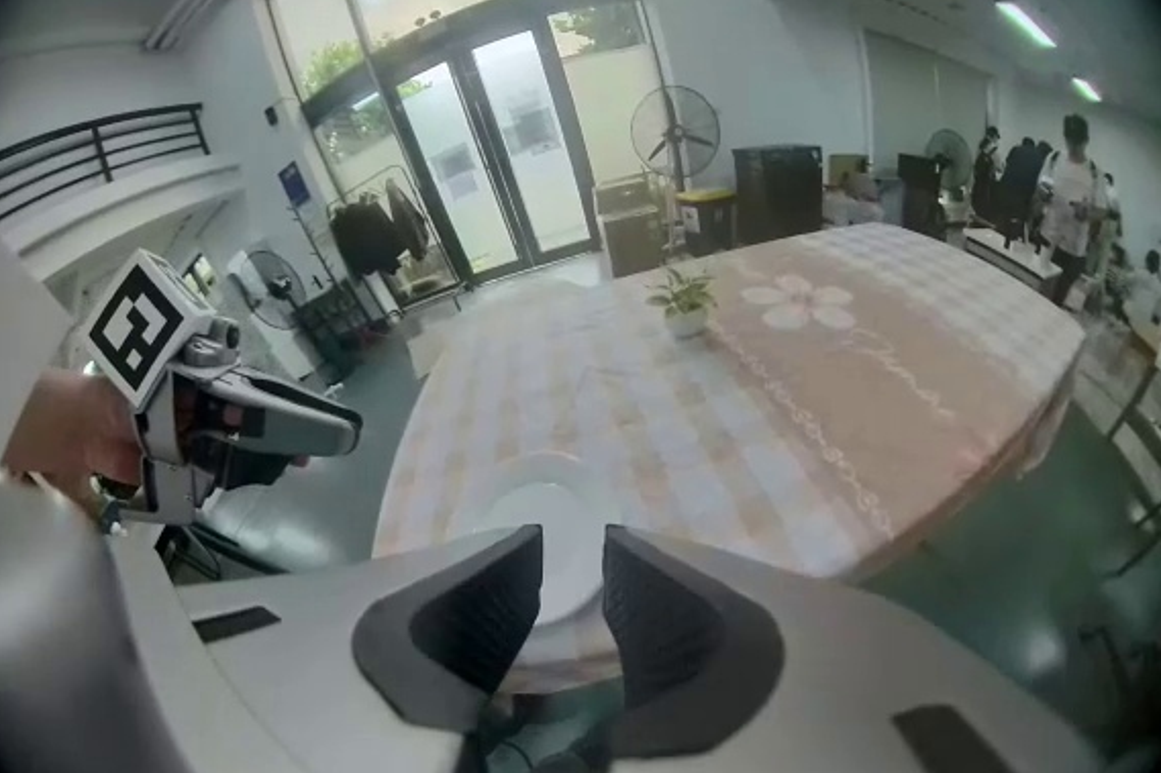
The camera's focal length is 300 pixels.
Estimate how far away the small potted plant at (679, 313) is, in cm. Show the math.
Physical size ≈ 7.7 cm
Edges: (675, 335), (686, 277)
Size in the image = √((686 − 675)² + (335 − 277)²) = 59 px
Depth = focal length × physical size / size in the image = 300 × 7.7 / 59 = 39.2 cm
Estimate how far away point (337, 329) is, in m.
2.714
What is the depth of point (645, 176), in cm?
255.0
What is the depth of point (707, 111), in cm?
205.8
